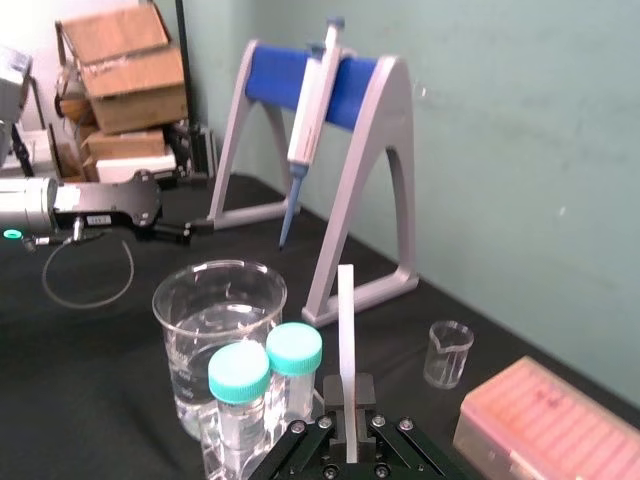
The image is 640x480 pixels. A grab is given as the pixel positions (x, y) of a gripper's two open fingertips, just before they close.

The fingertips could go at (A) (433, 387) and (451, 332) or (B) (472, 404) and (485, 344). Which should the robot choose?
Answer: A

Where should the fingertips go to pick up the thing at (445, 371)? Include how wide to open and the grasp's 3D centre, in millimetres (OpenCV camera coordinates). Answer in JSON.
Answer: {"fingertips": [[414, 348], [477, 369]], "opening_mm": 60, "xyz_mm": [116, 107, 375]}

